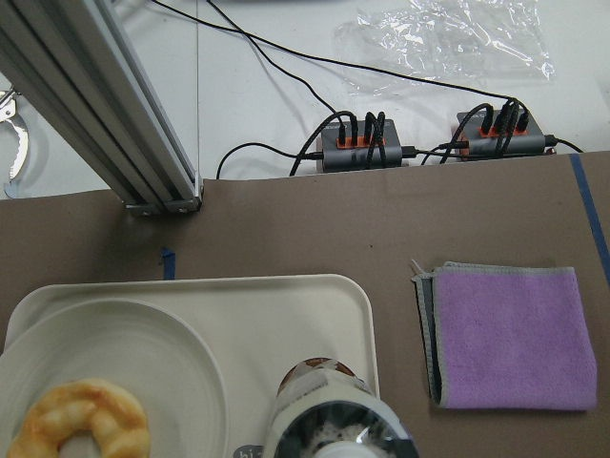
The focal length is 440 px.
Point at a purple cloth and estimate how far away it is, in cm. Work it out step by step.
Location: (513, 343)
Edge pixels: (436, 336), (588, 336)
Size in pixels = 588 - 436 = 152 px
Actual size ≈ 12.3 cm
Distance = focal length · actual size / size in pixels = 440 · 12.3 / 152 = 35.6 cm
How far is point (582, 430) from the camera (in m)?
0.353
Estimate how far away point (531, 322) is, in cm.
37.1
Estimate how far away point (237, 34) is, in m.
0.626
